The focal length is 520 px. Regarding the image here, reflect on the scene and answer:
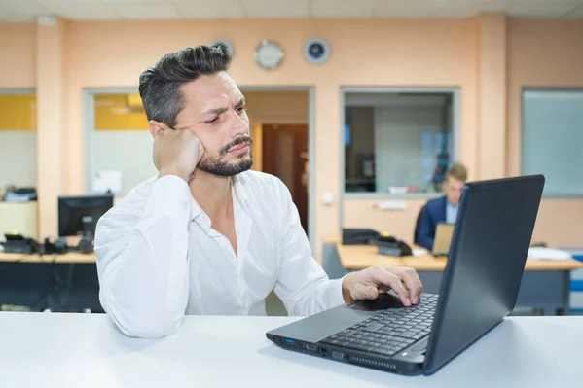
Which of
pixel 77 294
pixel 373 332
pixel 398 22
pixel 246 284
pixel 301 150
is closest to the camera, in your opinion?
pixel 373 332

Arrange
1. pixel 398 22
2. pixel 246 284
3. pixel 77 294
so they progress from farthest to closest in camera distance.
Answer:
1. pixel 398 22
2. pixel 77 294
3. pixel 246 284

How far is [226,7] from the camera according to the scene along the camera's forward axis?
5.16 m

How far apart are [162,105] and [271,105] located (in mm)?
6868

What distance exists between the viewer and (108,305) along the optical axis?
1015 millimetres

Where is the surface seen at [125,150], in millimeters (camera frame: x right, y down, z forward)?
(-1871, -492, 5874)

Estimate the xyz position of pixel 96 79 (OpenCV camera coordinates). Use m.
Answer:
(-2.11, -1.24, 5.66)

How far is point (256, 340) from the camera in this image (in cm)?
86

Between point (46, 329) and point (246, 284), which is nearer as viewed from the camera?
point (46, 329)

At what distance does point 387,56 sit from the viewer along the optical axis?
556cm

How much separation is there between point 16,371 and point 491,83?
5.50 metres

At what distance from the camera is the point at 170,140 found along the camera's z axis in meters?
1.35

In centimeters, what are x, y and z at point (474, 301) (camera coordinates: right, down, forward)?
(27, 16, 77)

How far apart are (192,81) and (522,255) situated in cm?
99

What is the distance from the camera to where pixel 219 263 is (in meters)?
1.52

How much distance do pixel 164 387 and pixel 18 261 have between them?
3.48 m

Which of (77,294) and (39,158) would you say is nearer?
(77,294)

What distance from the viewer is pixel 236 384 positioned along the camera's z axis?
0.68 m

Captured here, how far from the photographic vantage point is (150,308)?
0.93 meters

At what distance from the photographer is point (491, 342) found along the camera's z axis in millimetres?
856

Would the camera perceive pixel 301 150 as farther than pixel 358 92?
Yes

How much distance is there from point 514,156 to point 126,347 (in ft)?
18.2

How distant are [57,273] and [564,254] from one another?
3.57m
